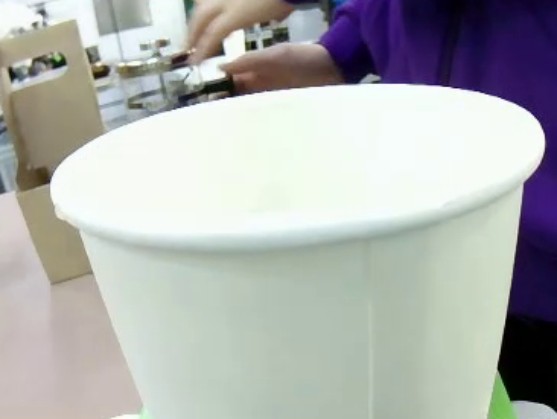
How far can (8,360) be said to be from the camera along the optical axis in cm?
37.0

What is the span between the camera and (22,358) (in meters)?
0.371

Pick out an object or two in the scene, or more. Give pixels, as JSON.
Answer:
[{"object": "cup", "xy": [309, 300]}]

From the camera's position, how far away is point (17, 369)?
0.358 m

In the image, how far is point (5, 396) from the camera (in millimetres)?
328

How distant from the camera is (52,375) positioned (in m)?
0.347

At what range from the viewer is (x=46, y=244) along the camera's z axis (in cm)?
46.4
